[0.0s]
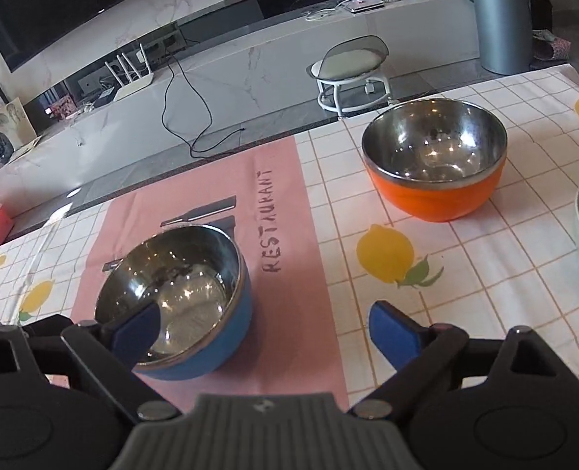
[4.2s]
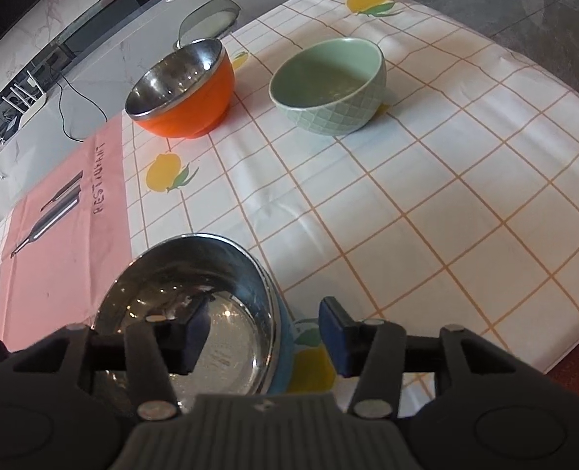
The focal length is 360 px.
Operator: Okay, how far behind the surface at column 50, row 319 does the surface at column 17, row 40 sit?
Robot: 822 millimeters.
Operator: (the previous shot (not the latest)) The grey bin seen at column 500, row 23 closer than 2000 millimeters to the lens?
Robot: Yes.
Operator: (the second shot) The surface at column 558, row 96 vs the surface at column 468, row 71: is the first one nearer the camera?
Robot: Yes.
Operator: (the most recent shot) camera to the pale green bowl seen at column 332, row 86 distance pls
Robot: 306 millimeters.
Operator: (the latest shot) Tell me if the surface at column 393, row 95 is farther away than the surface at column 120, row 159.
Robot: No.
